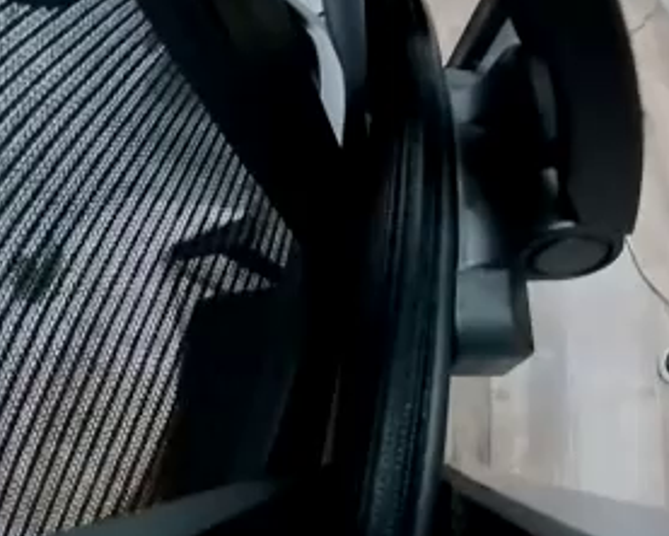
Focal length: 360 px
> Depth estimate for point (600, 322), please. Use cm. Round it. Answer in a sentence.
The distance between the lens and point (600, 322) is 75 centimetres.
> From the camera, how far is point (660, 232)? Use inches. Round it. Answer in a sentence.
Point (660, 232) sits 29 inches from the camera.
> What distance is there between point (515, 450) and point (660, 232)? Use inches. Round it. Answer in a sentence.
The distance of point (515, 450) from point (660, 232) is about 27 inches.
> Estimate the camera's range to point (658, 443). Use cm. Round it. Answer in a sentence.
Along the camera's viewing axis, point (658, 443) is 56 centimetres out.
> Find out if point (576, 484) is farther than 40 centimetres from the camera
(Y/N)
Y
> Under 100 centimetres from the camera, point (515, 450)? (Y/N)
Y
